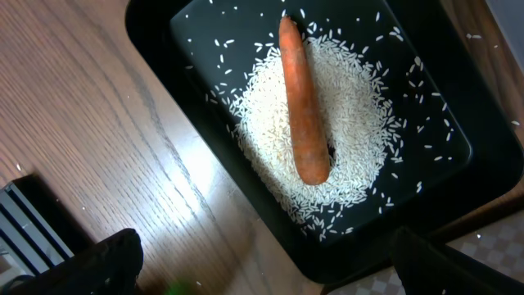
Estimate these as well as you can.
(1) Pushing the black tray at pixel x=483, y=147 from its left side in the image, would it travel toward the middle or the edge of the photo? Format: JSON
Solution: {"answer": "the edge"}
(2) In a horizontally flipped print of this photo, which half, left or right, should you tell a friend to check for the part of the black tray at pixel x=483, y=147? Format: JSON
Solution: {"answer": "left"}
